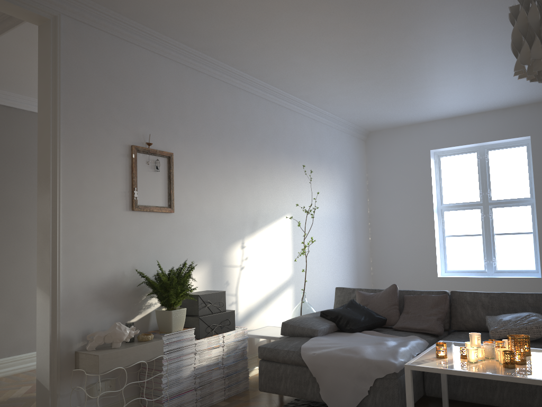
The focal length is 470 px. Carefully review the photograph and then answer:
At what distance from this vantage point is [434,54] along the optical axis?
4111mm

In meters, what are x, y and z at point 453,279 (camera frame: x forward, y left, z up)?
(6.14, -2.39, -0.90)

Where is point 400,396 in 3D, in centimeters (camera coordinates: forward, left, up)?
(291, -80, -115)

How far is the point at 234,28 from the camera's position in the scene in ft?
11.5

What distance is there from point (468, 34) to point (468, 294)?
211cm

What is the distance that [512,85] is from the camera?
196 inches

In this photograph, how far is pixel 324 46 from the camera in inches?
152

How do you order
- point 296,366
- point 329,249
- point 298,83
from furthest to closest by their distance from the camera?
point 329,249 → point 298,83 → point 296,366

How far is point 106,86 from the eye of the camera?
3.22 meters

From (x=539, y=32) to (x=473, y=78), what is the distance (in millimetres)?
3333

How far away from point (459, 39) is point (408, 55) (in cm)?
44

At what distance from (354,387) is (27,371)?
3.43m

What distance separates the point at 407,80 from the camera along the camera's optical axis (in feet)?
15.5

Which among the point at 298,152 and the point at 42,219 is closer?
the point at 42,219

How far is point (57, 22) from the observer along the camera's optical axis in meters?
2.94

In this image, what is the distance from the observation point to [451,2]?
323cm

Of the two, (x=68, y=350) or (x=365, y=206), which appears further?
(x=365, y=206)

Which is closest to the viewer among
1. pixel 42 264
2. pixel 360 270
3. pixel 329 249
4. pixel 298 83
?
pixel 42 264

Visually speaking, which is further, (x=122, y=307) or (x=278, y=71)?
(x=278, y=71)

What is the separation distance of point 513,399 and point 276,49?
121 inches

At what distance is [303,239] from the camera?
5248mm

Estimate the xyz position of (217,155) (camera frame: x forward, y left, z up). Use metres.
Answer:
(4.13, 0.47, 0.49)

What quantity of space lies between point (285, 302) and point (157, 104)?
94.2 inches
